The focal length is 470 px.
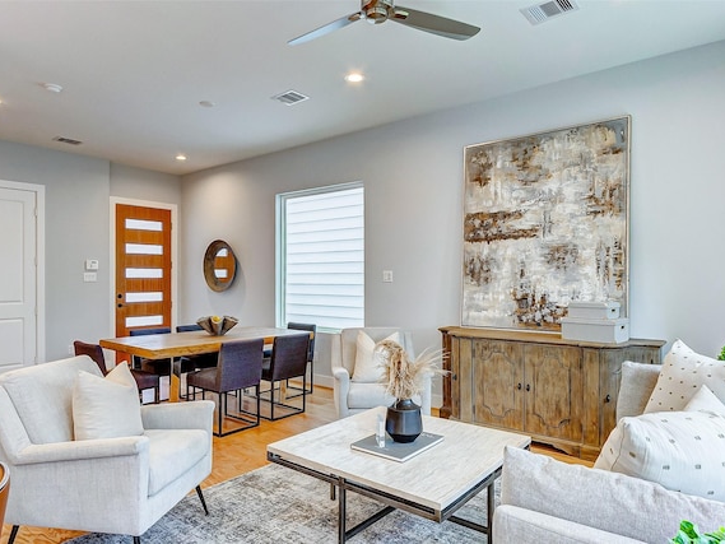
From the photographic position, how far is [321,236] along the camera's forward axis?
218 inches

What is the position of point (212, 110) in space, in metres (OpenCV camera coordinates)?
(-1.40, -1.50, 4.37)

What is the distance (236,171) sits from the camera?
21.0 feet

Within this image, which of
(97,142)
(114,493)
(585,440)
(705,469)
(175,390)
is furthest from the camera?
(97,142)

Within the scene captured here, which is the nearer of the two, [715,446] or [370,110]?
[715,446]

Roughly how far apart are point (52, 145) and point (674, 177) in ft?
20.8

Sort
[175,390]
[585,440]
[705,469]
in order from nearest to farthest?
1. [705,469]
2. [585,440]
3. [175,390]

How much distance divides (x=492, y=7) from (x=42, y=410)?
10.2 feet

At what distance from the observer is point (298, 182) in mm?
5667

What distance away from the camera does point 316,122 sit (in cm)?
479

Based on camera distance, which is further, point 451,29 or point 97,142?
point 97,142

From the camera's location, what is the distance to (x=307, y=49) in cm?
319

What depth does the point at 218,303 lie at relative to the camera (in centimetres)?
660

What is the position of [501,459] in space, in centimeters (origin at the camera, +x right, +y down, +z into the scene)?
(62, 84, 213)

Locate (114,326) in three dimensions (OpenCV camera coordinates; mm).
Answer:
(-3382, 745, 6378)

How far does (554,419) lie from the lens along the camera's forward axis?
3424mm

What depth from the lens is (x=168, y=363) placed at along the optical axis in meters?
4.53

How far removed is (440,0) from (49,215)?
17.5 feet

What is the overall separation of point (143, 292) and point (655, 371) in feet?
20.9

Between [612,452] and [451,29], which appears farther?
[451,29]

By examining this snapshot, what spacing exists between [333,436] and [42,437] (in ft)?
4.27

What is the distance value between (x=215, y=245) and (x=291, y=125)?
244 cm

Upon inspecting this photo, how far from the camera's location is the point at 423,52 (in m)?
3.27
